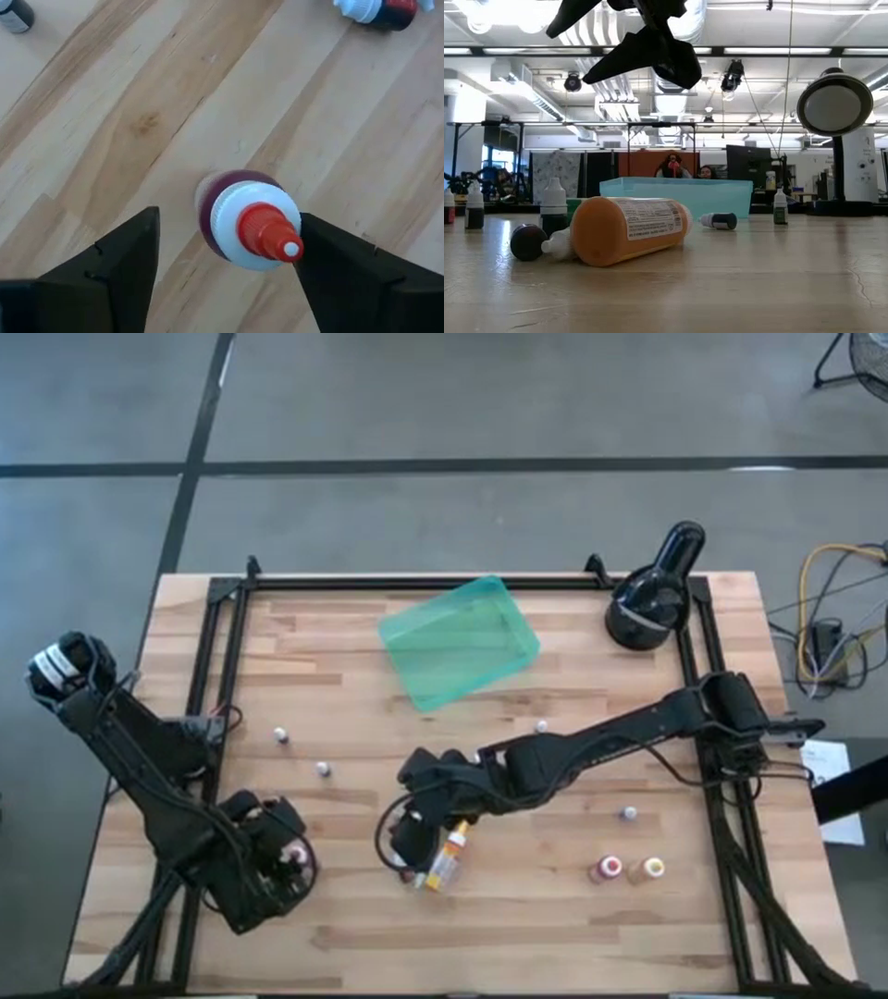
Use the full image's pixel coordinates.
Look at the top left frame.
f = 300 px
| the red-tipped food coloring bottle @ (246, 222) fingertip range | 0.023 m |
